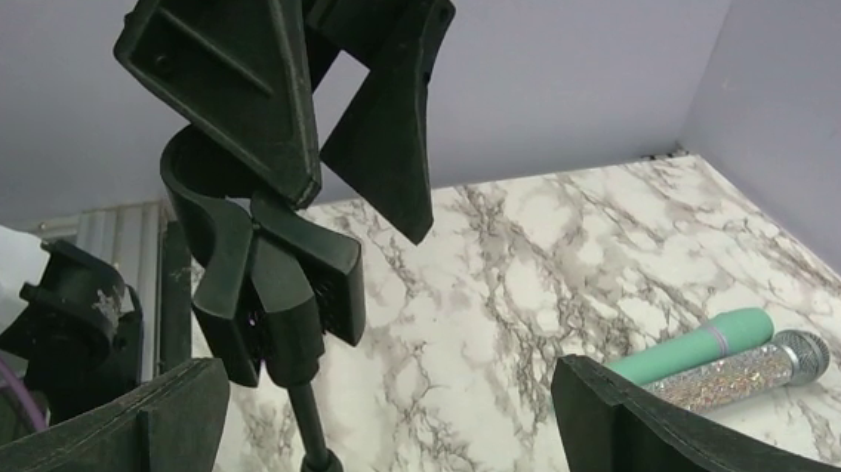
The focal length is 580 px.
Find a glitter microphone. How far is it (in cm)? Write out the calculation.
Position in the image: (795, 358)
Edge pixels: (733, 356), (745, 398)
Span in pixels = √((745 - 733)² + (398 - 356)²) = 44 px
True span ≈ 3.9 cm
Distance = focal length × true span / span in pixels = 580 × 3.9 / 44 = 51.4 cm
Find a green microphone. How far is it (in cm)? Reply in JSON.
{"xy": [736, 332], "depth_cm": 54.0}
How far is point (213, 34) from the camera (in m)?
0.196
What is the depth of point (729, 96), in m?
0.773
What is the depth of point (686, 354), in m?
0.527
